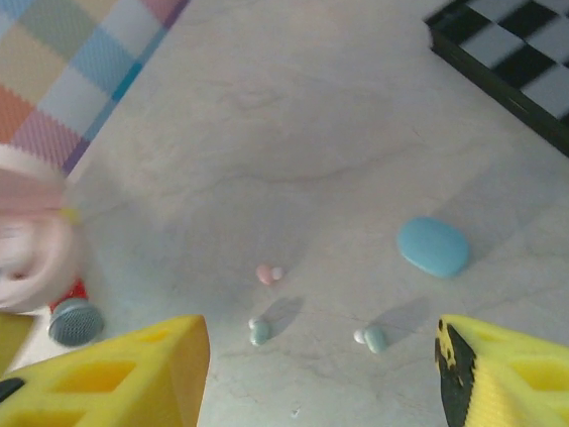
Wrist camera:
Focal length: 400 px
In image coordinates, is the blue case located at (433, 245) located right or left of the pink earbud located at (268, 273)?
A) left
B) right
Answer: B
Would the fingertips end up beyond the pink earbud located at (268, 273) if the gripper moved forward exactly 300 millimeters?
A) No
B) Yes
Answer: B
